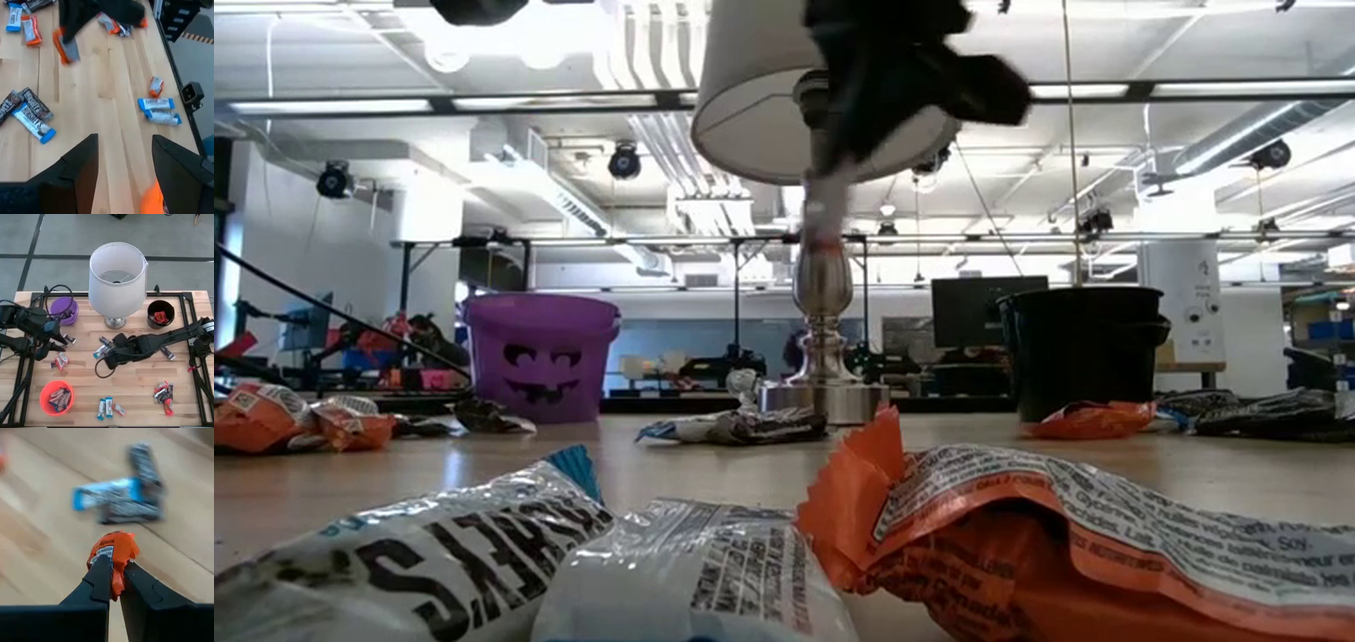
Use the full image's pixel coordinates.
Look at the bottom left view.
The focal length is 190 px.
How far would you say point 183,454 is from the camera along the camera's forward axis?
0.259m

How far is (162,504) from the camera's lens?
255mm

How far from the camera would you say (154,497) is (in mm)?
245

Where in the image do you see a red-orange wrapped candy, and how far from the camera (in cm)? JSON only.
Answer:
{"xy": [113, 554], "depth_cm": 10.3}

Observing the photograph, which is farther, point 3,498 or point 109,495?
point 3,498

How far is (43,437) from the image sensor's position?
11.62 inches

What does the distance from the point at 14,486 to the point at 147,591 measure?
292 mm

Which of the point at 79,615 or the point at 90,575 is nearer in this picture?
the point at 79,615

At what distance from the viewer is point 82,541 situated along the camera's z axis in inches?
10.57

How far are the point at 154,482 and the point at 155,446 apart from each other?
0.197ft

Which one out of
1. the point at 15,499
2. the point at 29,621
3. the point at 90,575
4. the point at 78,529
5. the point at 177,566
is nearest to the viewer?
the point at 29,621

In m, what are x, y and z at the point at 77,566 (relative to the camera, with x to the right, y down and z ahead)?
(-0.041, 0.044, 0.266)

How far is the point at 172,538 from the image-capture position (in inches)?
9.87

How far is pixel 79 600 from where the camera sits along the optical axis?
6.1 cm

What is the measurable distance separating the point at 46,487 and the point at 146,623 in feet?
0.875

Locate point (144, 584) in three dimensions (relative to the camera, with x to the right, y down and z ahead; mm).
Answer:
(14, 18, 72)

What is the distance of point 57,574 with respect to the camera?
269 millimetres

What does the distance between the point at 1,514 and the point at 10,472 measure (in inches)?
2.69
